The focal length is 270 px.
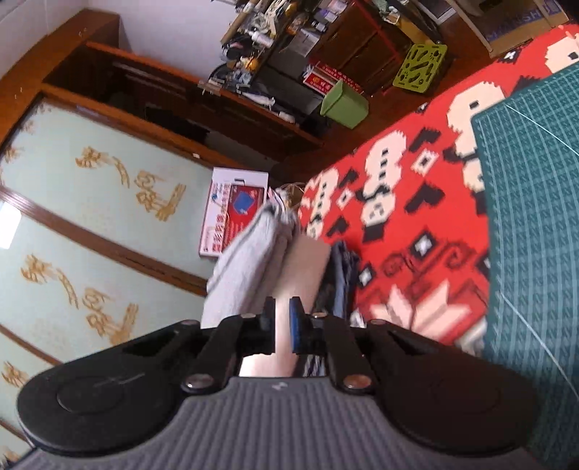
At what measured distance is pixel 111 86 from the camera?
2.041 metres

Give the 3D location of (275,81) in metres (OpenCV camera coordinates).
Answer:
(-0.029, -1.277, 1.937)

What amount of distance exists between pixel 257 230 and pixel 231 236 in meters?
1.158

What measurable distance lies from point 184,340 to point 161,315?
4.861ft

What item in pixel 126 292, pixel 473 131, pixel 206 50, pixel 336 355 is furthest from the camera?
pixel 206 50

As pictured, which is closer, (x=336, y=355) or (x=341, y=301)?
(x=336, y=355)

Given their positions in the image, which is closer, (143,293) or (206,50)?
(143,293)

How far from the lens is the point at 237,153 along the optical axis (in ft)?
9.207

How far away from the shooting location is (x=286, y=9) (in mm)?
1031

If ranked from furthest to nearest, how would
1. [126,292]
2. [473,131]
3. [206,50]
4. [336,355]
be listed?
[206,50]
[126,292]
[473,131]
[336,355]

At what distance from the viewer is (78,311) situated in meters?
1.163

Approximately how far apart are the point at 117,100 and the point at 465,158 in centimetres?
304.9

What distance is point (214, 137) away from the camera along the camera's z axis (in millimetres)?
2723

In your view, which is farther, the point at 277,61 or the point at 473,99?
the point at 277,61

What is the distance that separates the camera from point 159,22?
59.62 inches

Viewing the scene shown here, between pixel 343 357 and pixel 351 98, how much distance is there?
1.530 metres

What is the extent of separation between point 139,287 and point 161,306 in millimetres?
159

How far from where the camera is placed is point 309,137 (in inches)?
71.61

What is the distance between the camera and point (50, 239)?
1.142m

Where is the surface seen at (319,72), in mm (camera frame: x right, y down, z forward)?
(263, -1067, 1492)

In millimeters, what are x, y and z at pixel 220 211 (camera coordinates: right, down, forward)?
(-314, -139, 1417)

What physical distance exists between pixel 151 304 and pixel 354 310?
1.397 m

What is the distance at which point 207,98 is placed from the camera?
6.052 feet
